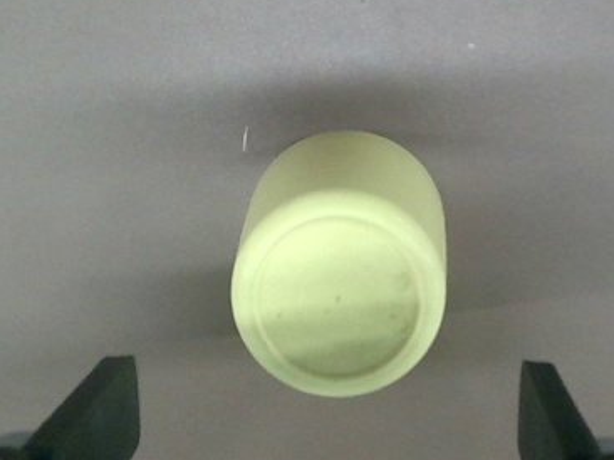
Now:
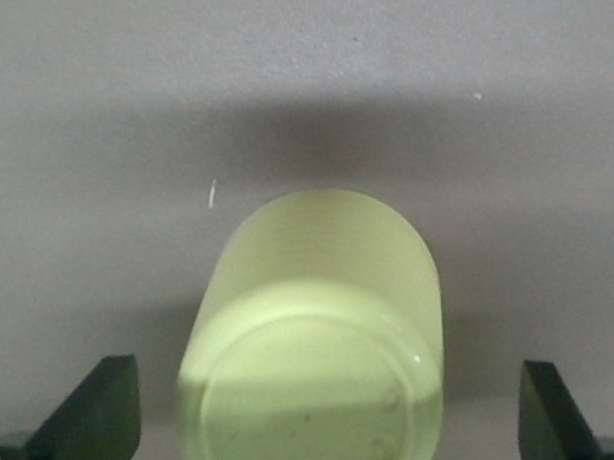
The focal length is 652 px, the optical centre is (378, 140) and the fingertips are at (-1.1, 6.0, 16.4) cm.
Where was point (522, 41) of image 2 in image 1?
out of view
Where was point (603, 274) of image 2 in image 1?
[588, 205]
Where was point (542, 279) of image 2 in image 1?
[535, 213]
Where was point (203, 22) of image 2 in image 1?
out of view
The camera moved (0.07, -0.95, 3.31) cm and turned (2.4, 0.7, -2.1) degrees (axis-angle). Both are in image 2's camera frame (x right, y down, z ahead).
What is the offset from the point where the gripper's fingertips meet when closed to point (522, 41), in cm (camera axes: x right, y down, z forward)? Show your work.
In image 1: out of view, so can't triangulate
Depth ≈ 21.4 cm
Right of the camera = (x − centre x) × depth / focal length = (522 − 378) × 21.4 / 652 = 4.7 cm
Down from the camera = (y − centre y) × depth / focal length = (41 − 140) × 21.4 / 652 = -3.2 cm
Offset = (right, down, depth) − fingertips = (4.7, -3.2, 21.4) − (-1.1, 6.0, 16.4) = (5.8, -9.2, 5.0) cm
Between the fingers? no
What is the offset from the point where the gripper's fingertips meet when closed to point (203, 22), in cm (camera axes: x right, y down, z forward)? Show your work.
In image 1: out of view, so can't triangulate
Depth ≈ 20.9 cm
Right of the camera = (x − centre x) × depth / focal length = (203 − 378) × 20.9 / 652 = -5.6 cm
Down from the camera = (y − centre y) × depth / focal length = (22 − 140) × 20.9 / 652 = -3.8 cm
Offset = (right, down, depth) − fingertips = (-5.6, -3.8, 20.9) − (-1.1, 6.0, 16.4) = (-4.5, -9.8, 4.5) cm
Between the fingers? no
